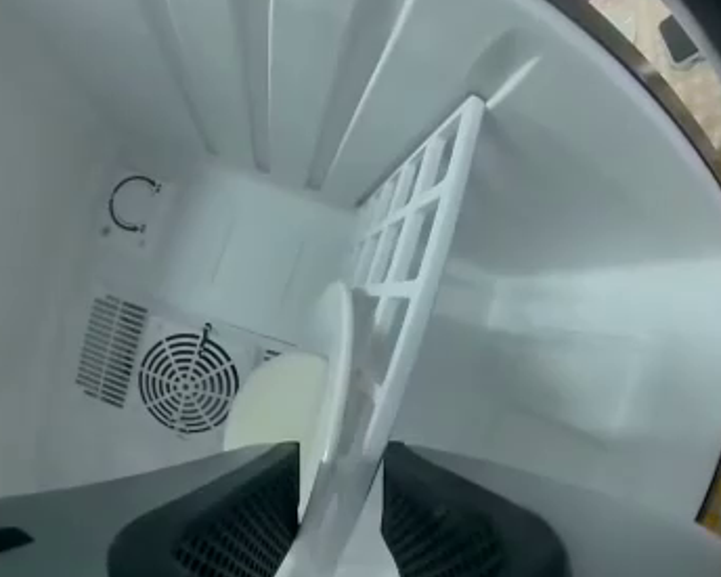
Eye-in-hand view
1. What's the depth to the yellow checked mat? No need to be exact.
Not found.
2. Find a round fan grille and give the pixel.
(179, 378)
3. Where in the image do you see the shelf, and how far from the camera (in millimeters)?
(411, 227), 130mm
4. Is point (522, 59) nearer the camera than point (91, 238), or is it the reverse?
Point (522, 59).
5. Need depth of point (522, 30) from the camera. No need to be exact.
71mm.
